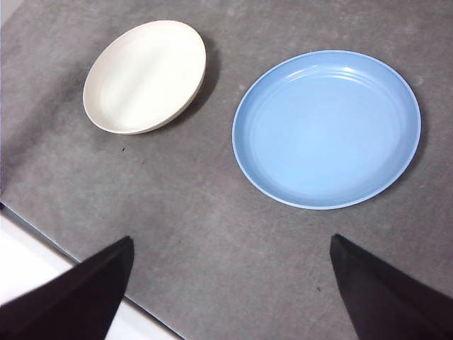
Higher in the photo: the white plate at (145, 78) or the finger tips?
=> The white plate at (145, 78)
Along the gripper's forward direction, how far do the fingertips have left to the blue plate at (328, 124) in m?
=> Approx. 0.262 meters
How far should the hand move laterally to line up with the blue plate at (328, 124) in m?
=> Right: 0.112 meters
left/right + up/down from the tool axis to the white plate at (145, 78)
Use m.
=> Left: 0.134 meters and up: 0.024 meters
